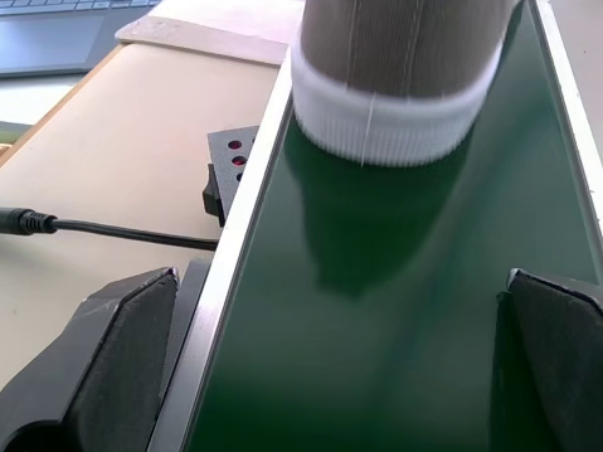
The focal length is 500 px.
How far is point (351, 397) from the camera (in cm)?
9.0
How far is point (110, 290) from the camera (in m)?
0.083
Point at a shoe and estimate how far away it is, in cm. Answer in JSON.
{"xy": [395, 52], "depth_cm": 10.8}
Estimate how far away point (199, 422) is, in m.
0.088
